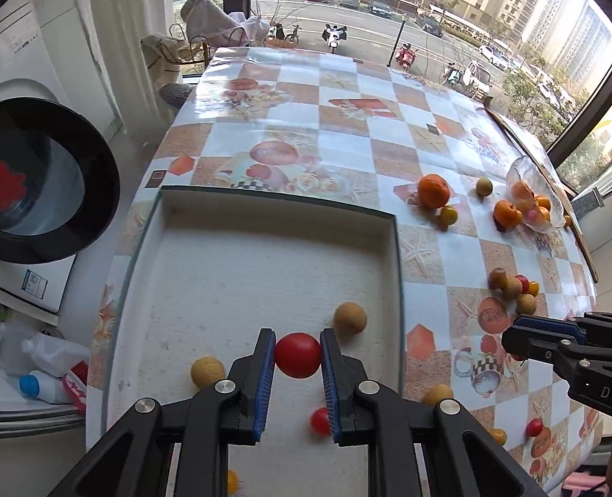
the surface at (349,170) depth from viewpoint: 11.3 in
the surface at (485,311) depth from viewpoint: 9.1 in
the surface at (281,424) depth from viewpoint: 6.4 in
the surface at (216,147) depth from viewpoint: 11.0 in
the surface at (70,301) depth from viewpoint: 25.6 in
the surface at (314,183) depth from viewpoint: 10.6 in
